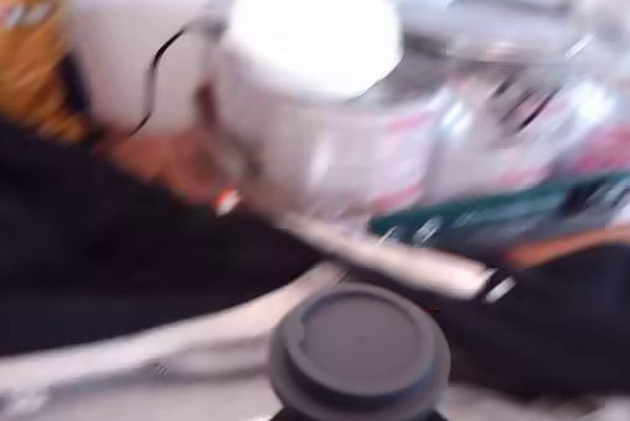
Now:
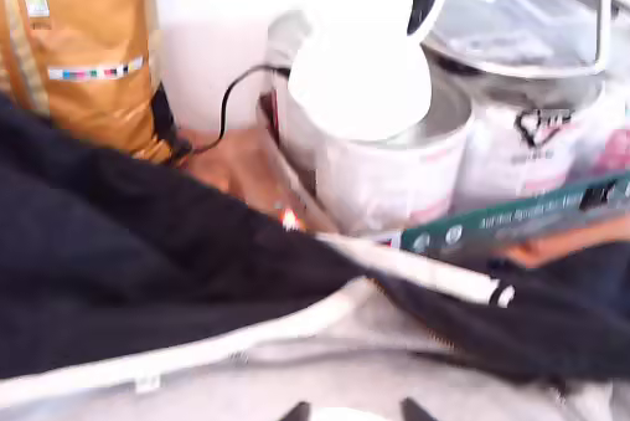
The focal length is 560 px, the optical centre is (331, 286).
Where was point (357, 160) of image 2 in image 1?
[313, 127]
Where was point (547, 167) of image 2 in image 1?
[526, 159]
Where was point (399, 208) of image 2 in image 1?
[364, 185]
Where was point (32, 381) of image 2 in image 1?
out of view
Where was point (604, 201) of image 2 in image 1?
[585, 208]
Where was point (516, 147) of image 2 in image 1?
[492, 131]
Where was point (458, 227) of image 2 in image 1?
[428, 223]
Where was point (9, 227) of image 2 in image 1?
out of view
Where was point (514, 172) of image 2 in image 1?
[491, 160]
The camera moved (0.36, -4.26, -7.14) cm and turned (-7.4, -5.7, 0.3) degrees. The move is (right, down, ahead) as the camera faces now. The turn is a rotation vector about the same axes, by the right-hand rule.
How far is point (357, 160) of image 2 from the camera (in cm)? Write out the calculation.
Match in image 1: (313, 127)
Lens distortion: small
Corrected for the turn = (313, 127) rotated by (7.4, 5.7, -0.3) degrees = (368, 45)
Parallax in y = 45 - 160 = -115 px
Pixels from centre = 45 - 286 = -241 px
Depth = (focal length · move down - pixels from centre · move ahead) / parallax = (560 · (-4.26) - (-241) · (-7.14)) / (-115) = (-2385.6 - 1720.74) / (-115) = -4106.34 / (-115) = 35.7 cm
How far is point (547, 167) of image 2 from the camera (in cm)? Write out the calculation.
Match in image 1: (526, 159)
Lens distortion: small
Corrected for the turn = (526, 159) rotated by (7.4, 5.7, -0.3) degrees = (599, 72)
Parallax in y = 72 - 167 = -95 px
Pixels from centre = 72 - 286 = -214 px
Depth = (focal length · move down - pixels from centre · move ahead) / parallax = (560 · (-4.26) - (-214) · (-7.14)) / (-95) = (-2385.6 - 1527.96) / (-95) = -3913.56 / (-95) = 41.2 cm
